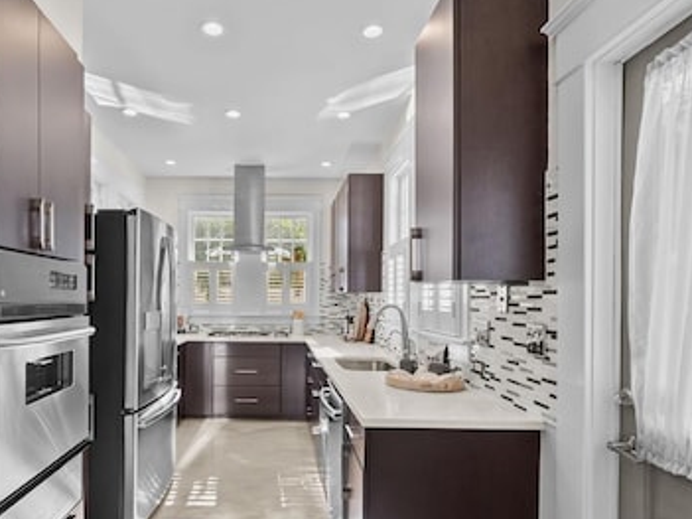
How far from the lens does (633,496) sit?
5.11 feet

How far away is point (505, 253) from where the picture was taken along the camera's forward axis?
1.99 metres

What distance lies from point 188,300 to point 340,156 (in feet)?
7.82

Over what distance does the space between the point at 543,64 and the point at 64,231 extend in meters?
1.72

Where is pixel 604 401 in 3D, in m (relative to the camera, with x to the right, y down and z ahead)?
(0.72, 0.41, 1.63)

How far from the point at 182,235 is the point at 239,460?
9.91 feet

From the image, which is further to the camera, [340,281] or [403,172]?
[340,281]

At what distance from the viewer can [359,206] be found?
16.0ft

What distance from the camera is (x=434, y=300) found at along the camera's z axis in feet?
11.0

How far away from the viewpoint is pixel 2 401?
1214mm

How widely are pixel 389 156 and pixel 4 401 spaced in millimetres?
3855

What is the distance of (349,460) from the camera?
7.14ft

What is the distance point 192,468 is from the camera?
3770 mm

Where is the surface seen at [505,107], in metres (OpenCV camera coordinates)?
(0.53, -0.51, 2.01)

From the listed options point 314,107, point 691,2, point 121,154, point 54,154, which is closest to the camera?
point 691,2

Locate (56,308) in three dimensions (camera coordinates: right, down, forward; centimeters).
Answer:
(-91, 15, 158)

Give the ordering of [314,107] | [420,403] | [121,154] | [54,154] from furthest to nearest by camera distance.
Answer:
1. [121,154]
2. [314,107]
3. [420,403]
4. [54,154]

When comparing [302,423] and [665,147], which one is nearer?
[665,147]

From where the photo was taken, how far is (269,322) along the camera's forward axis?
20.7 ft

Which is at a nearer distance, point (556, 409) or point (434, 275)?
point (556, 409)

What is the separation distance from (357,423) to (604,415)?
81cm

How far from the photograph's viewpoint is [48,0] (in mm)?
2043

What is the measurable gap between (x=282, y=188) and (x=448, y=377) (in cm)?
442
